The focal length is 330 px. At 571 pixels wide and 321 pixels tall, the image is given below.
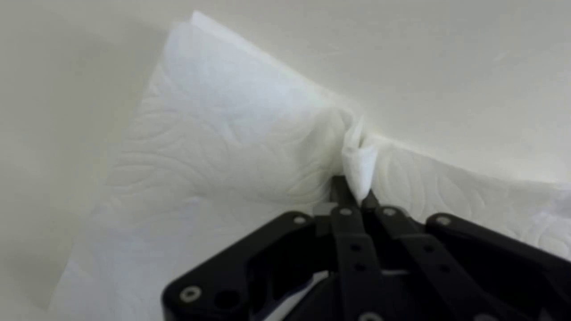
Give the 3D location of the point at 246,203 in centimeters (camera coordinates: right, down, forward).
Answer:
(-2.1, 2.1, 16.7)

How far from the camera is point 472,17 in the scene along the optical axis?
158 millimetres

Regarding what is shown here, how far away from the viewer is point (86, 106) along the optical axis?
0.533ft

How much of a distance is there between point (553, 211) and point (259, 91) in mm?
167

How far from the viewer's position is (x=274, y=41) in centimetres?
15.8

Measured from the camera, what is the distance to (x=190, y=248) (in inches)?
6.74

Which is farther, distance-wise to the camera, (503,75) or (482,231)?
(503,75)

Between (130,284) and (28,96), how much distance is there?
0.353 feet

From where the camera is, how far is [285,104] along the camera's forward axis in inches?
6.21

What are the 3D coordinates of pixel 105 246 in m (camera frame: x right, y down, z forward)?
(-0.093, 0.043, 0.166)

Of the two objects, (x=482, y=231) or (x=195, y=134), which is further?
(x=195, y=134)

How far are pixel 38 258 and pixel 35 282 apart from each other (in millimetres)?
15

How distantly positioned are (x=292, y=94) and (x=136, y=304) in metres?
0.138

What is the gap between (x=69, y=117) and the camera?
0.536 feet

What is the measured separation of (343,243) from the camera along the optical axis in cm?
10.0

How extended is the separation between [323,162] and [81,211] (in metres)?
0.130

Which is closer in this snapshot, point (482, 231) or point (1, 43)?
point (482, 231)

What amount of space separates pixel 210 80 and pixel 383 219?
99 mm

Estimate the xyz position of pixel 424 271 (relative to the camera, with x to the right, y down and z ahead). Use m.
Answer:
(0.037, 0.029, 0.088)

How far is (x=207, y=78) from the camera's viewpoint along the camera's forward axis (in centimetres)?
15.4

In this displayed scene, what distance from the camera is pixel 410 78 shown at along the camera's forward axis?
0.535ft
